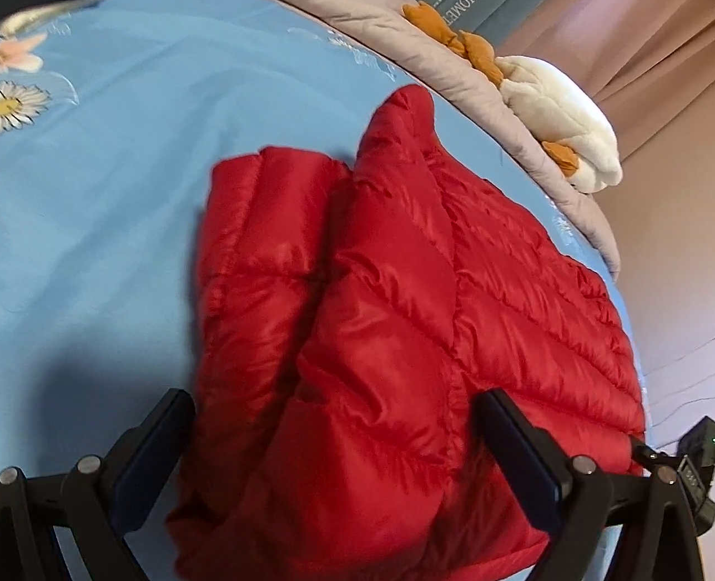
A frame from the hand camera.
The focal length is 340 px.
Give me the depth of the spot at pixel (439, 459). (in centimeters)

8.2 centimeters

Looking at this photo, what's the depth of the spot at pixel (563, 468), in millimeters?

63 millimeters

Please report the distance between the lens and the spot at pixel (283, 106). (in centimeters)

25.1 centimeters

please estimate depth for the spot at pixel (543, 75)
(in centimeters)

64.7 centimeters

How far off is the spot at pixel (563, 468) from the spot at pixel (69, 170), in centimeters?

23.4 centimeters

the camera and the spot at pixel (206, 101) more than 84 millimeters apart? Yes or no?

Yes

